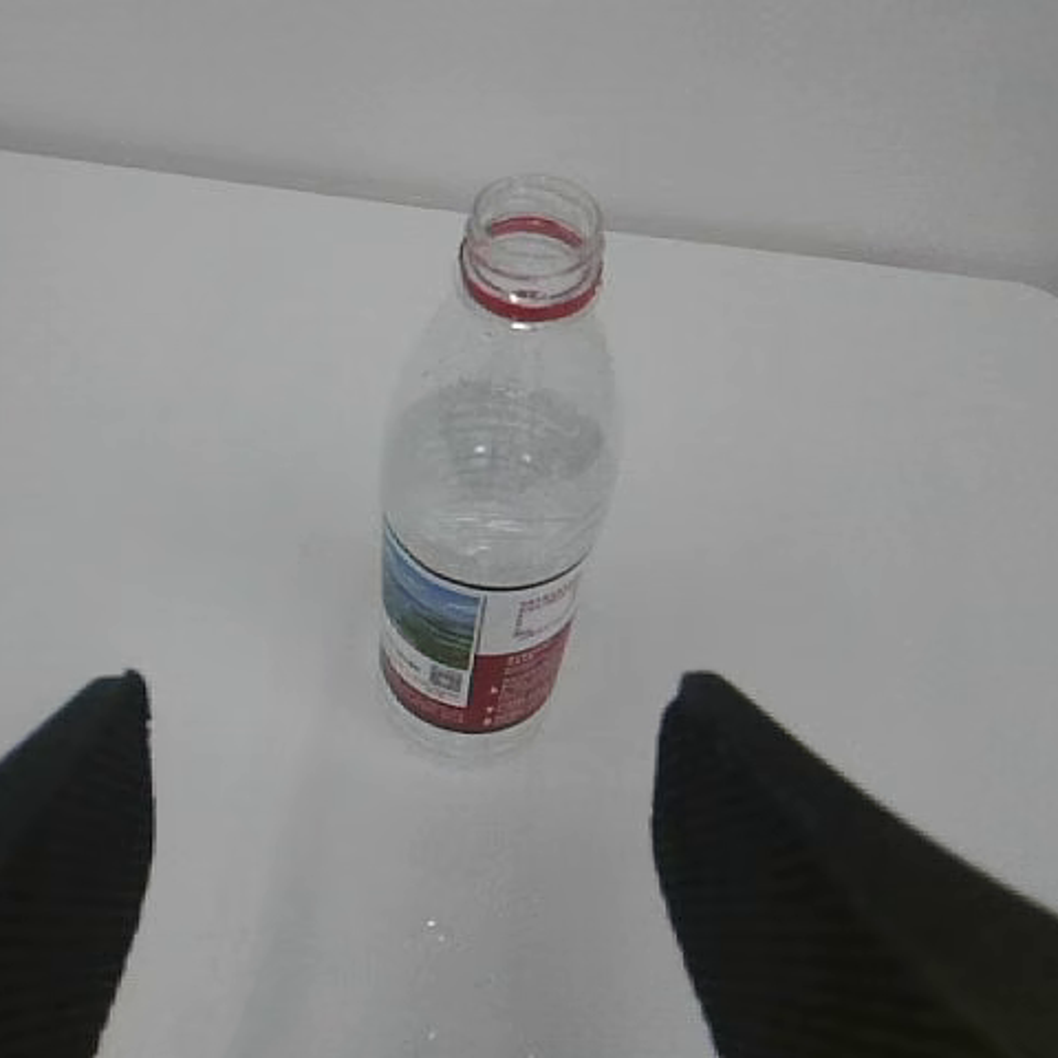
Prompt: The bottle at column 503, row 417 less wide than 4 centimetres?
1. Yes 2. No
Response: 2. No

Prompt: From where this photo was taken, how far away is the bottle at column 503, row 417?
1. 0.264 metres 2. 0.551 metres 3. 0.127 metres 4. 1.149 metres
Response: 1. 0.264 metres

